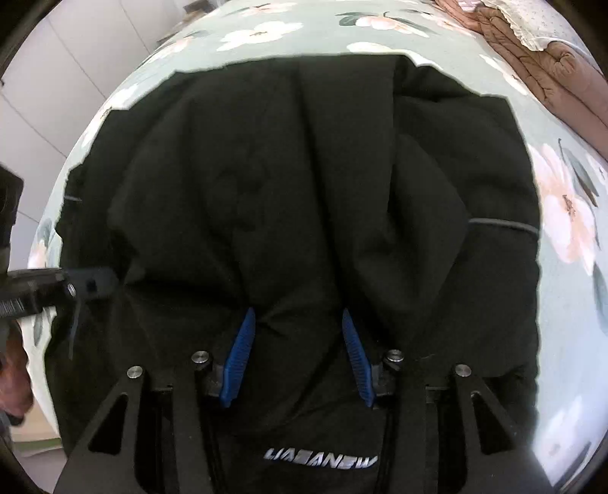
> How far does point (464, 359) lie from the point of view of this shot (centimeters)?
9.1cm
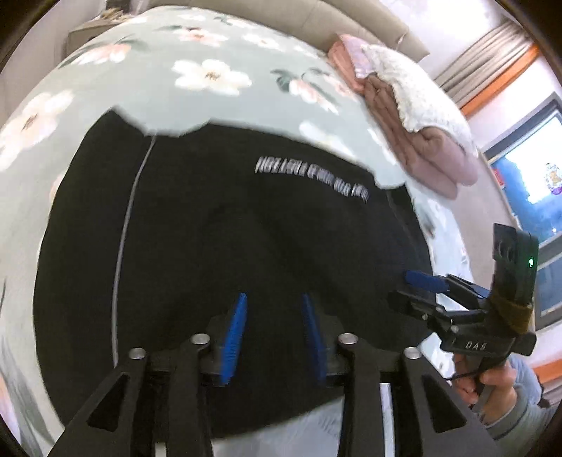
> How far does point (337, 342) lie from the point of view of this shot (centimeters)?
7.3cm
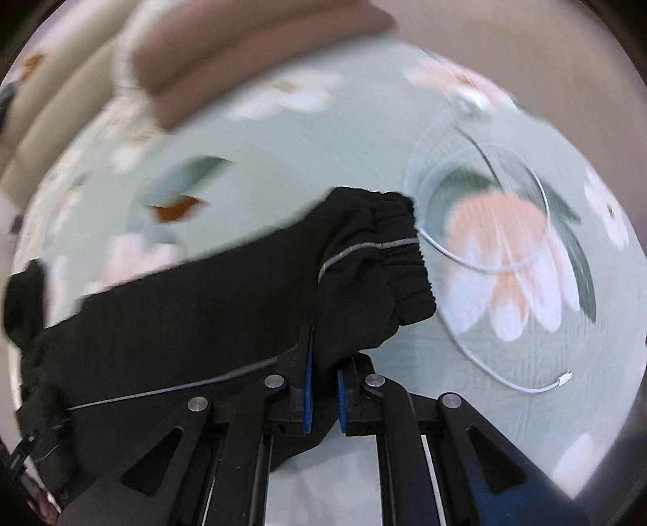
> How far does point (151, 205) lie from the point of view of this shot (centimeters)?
29.5cm
